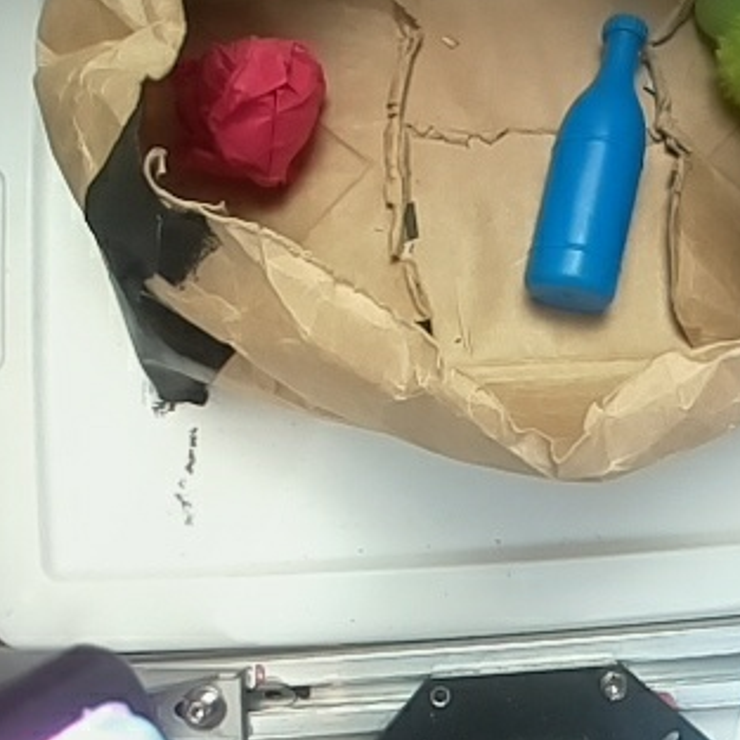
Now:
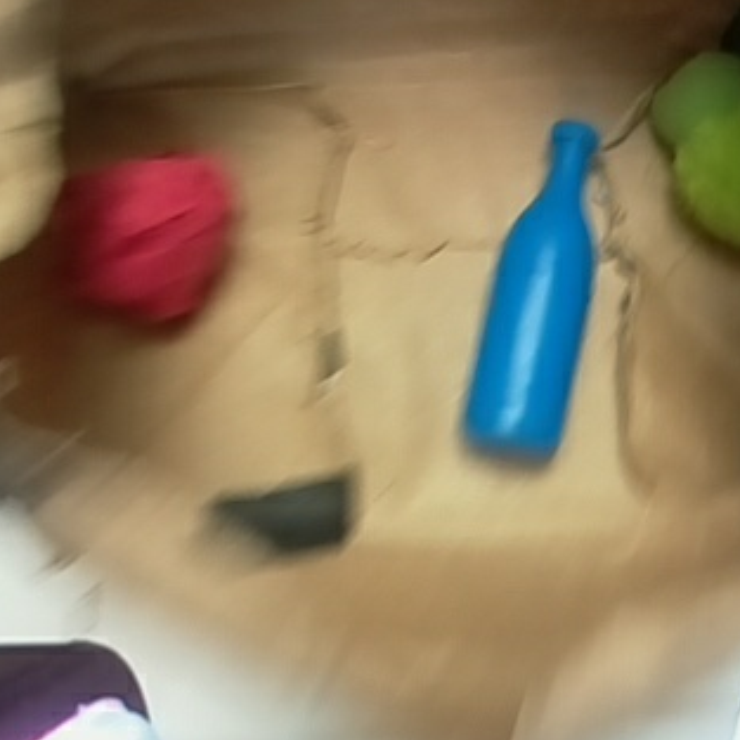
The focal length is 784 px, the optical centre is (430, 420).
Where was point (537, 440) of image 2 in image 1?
[593, 294]
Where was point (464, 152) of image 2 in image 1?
[526, 47]
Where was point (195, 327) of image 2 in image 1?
[288, 198]
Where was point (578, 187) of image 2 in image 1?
[630, 72]
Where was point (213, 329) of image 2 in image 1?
[305, 200]
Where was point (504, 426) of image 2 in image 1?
[564, 279]
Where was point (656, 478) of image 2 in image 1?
[700, 330]
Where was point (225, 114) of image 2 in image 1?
[314, 15]
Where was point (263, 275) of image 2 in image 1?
[348, 154]
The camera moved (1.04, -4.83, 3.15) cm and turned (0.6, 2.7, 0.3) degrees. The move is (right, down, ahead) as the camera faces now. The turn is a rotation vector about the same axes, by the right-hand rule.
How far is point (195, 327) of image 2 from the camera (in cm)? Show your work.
In image 1: (288, 198)
Lens distortion: small
Corrected for the turn = (288, 198) rotated by (-0.6, -2.7, -0.3) degrees = (249, 206)
Parallax in y = 206 - 327 = -121 px
Pixels from centre = 206 - 420 = -214 px
Depth = (focal length * move down - pixels from centre * move ahead) / parallax = (784 * (-4.83) - (-214) * 3.15) / (-121) = (-3786.72 - (-674.1)) / (-121) = -3112.62 / (-121) = 25.7 cm
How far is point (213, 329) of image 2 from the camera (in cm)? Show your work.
In image 1: (305, 200)
Lens distortion: small
Corrected for the turn = (305, 200) rotated by (-0.6, -2.7, -0.3) degrees = (266, 208)
Parallax in y = 208 - 329 = -121 px
Pixels from centre = 208 - 420 = -212 px
Depth = (focal length * move down - pixels from centre * move ahead) / parallax = (784 * (-4.83) - (-212) * 3.15) / (-121) = (-3786.72 - (-667.8)) / (-121) = -3118.92 / (-121) = 25.8 cm
